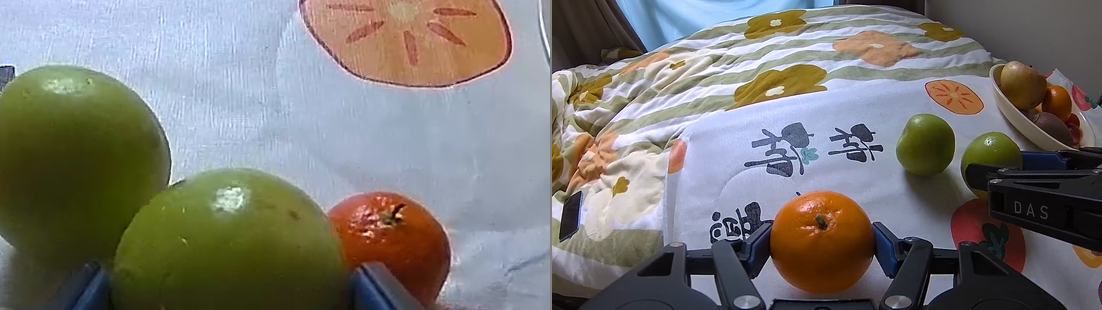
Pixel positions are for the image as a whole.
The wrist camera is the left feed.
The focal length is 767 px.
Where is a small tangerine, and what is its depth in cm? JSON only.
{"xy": [394, 242], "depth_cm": 18.5}
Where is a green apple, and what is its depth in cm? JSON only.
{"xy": [231, 294], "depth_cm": 12.8}
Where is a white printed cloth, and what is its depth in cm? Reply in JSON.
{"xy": [236, 42], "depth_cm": 27.7}
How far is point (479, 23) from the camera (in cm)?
28.6
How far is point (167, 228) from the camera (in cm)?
13.5
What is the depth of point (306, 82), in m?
0.263
